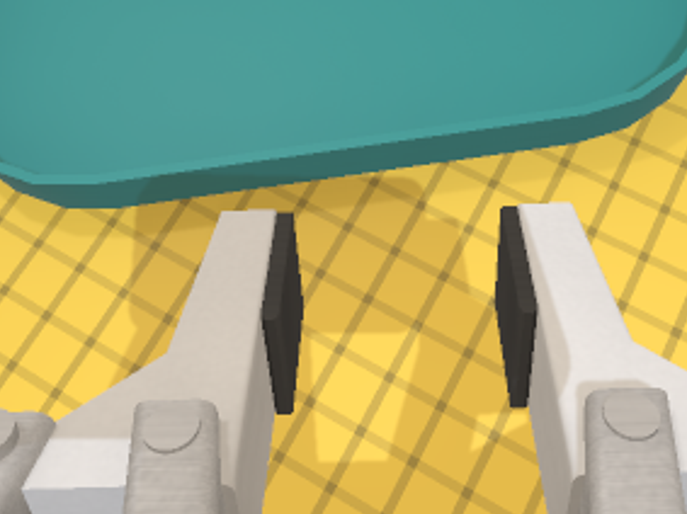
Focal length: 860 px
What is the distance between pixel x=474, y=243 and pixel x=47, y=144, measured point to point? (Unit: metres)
0.094 metres
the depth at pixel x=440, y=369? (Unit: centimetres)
16.7 centimetres, roughly.
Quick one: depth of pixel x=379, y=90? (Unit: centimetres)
18.1 centimetres, roughly.
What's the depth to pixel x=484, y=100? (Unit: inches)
About 7.0 inches.
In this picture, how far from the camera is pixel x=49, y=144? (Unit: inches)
That's 7.4 inches.
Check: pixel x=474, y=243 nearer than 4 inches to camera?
no
